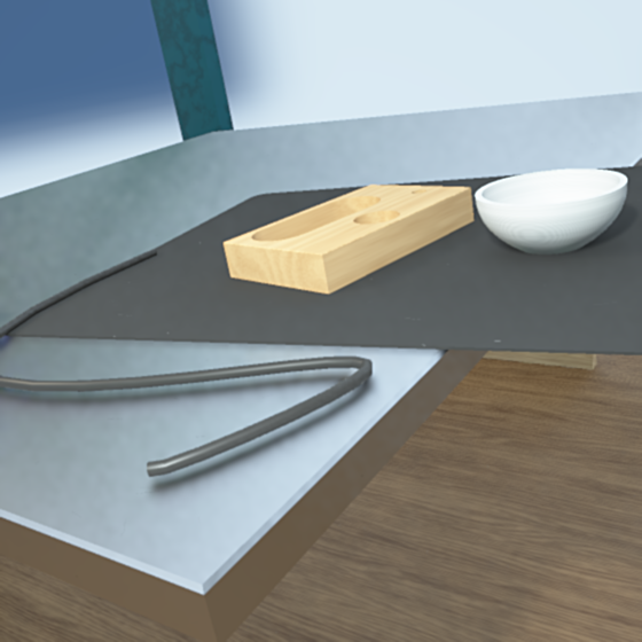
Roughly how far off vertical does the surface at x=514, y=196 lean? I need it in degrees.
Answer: 18
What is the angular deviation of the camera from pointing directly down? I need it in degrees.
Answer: 69
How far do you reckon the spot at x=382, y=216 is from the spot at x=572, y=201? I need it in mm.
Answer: 160
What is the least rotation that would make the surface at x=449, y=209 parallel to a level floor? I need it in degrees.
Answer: 90
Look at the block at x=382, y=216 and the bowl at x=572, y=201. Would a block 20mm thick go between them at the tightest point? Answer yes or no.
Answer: Yes.
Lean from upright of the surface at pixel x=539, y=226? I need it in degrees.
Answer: 19
